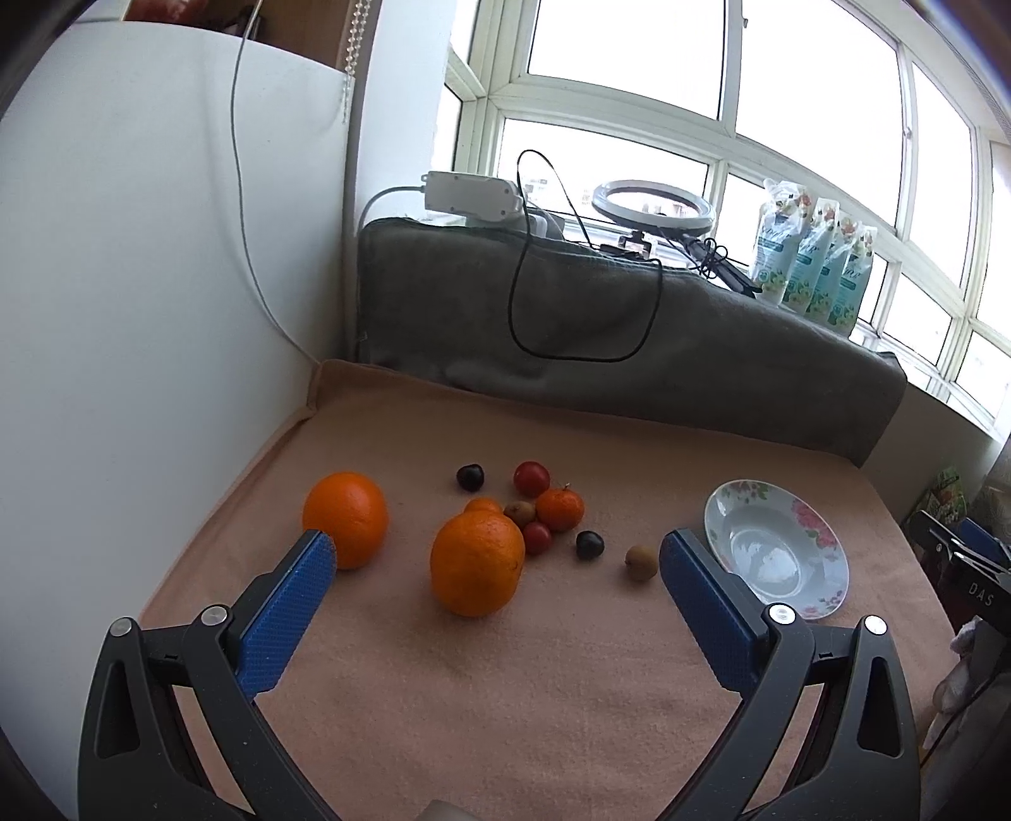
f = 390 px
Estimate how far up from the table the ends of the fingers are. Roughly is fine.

about 0.15 m

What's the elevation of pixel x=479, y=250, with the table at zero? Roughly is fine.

about 0.18 m

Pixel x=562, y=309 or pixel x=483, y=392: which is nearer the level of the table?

pixel x=483, y=392

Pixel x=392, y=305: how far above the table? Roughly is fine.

about 0.10 m

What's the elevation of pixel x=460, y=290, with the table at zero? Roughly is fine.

about 0.13 m

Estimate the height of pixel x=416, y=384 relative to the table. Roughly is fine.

about 0.02 m

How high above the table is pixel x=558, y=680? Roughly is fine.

about 0.00 m

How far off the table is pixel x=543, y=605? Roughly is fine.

about 0.00 m

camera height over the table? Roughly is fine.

about 0.25 m

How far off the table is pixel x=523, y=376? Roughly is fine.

about 0.04 m

